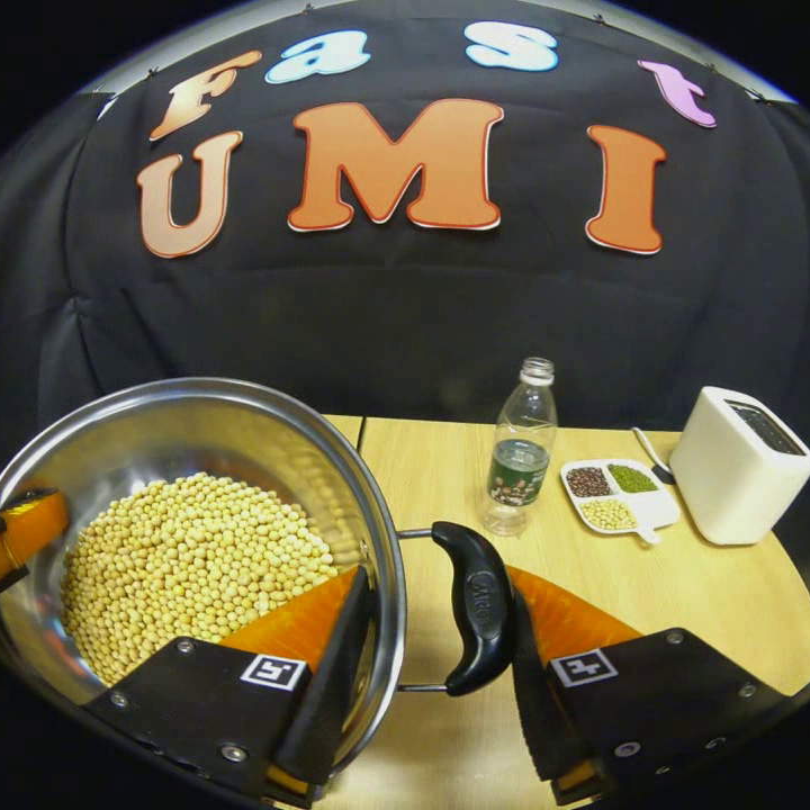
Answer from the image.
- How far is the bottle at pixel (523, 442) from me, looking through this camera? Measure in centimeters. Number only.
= 33.3
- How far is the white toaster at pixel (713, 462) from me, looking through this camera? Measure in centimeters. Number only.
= 35.9
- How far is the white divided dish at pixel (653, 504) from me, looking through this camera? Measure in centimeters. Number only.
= 40.7
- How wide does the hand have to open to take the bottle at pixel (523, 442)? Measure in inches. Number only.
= 2.3
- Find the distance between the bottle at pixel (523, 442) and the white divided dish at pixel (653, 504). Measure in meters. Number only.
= 0.257
